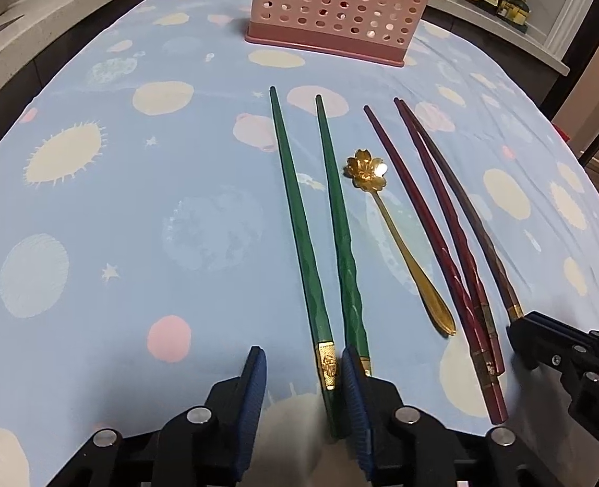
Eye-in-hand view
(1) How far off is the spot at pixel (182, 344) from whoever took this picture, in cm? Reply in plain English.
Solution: In camera coordinates, the spot at pixel (182, 344) has a depth of 11.9 centimeters.
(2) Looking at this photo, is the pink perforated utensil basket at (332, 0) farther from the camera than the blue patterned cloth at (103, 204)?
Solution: Yes
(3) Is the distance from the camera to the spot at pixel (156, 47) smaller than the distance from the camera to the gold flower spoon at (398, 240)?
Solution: No
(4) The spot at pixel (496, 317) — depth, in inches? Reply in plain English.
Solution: From the lens, the spot at pixel (496, 317) is about 6.0 inches away.
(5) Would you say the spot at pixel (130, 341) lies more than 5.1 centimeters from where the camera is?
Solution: Yes
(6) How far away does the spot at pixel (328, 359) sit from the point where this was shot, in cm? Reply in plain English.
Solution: The spot at pixel (328, 359) sits 12.4 centimeters from the camera.
